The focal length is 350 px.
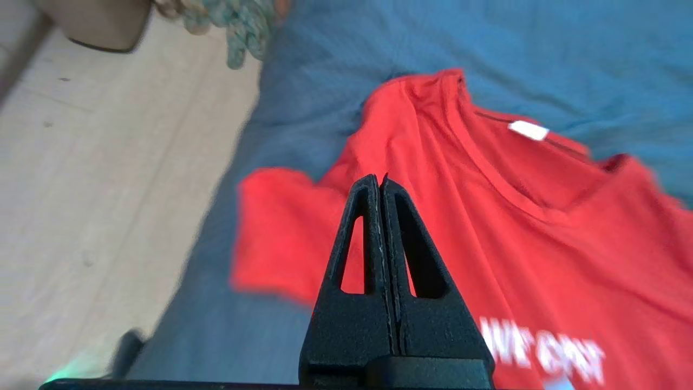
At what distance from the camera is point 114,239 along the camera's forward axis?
837 millimetres

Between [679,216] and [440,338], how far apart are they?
38.4 cm

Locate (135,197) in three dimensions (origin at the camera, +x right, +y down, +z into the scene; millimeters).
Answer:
(-528, -2, 870)

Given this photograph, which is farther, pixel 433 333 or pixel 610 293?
pixel 610 293

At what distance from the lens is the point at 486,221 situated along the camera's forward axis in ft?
0.974

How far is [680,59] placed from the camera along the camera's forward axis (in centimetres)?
41.4

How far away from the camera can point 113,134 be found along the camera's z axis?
900 mm

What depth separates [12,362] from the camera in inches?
29.07

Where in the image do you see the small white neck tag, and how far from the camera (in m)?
[529, 131], 0.320 m

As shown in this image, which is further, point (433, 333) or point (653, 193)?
point (653, 193)

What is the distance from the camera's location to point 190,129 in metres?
0.944

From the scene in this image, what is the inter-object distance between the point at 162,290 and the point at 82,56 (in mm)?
668

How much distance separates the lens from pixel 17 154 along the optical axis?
853 mm

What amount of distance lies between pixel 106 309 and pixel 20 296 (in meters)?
0.187

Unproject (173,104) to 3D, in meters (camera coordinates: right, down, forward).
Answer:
(-0.472, -0.256, 0.952)

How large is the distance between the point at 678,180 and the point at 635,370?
0.689ft

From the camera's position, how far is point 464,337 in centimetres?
7.3

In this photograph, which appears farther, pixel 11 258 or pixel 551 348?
pixel 11 258
